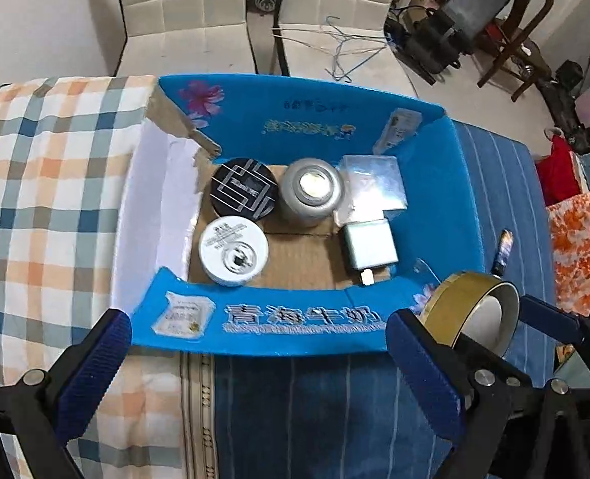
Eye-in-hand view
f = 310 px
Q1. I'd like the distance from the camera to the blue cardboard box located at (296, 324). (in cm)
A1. 27.7 centimeters.

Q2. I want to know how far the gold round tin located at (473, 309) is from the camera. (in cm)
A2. Roughly 12.8 centimeters.

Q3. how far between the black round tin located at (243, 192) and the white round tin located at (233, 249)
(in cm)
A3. Looks like 6.8 centimeters.

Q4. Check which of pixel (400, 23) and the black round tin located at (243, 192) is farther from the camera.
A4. Pixel (400, 23), by depth.

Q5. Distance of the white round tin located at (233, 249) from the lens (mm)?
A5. Roughly 308 millimeters.

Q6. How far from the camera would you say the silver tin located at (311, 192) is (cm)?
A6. Roughly 32.8 centimeters from the viewpoint.

